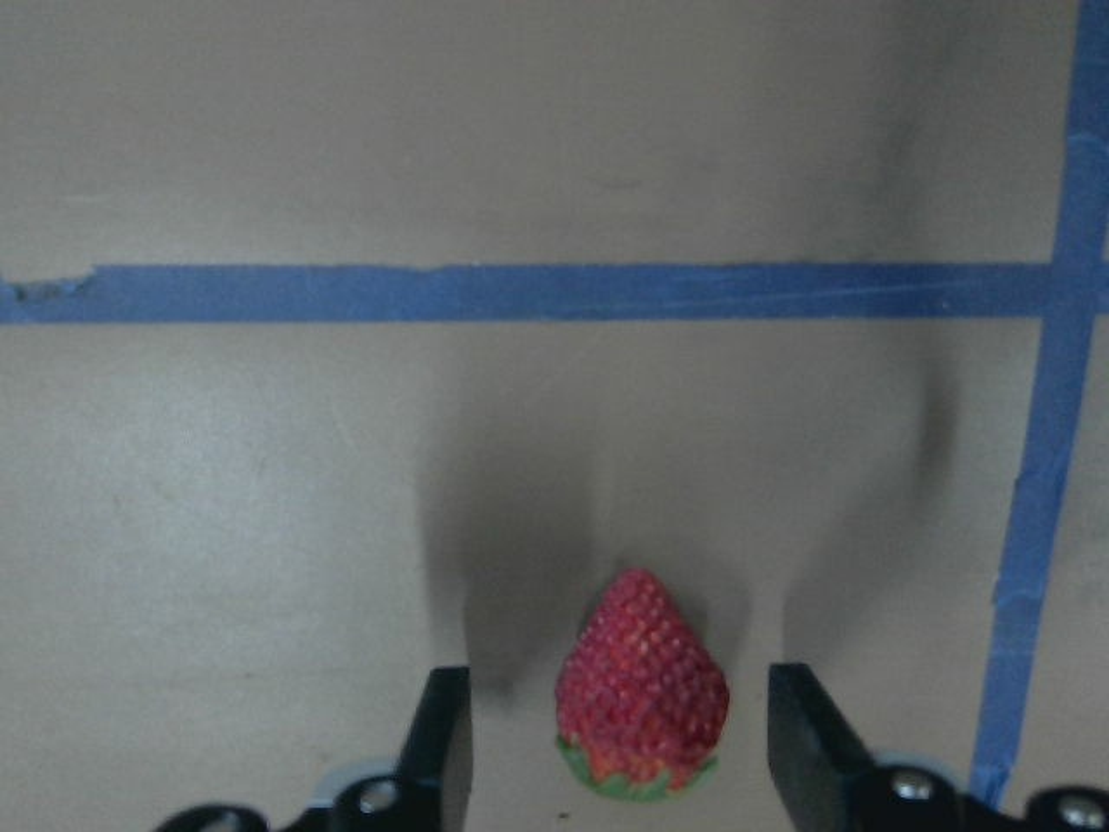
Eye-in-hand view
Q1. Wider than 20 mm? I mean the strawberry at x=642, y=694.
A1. Yes

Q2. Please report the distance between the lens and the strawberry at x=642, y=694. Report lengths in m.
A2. 0.135 m

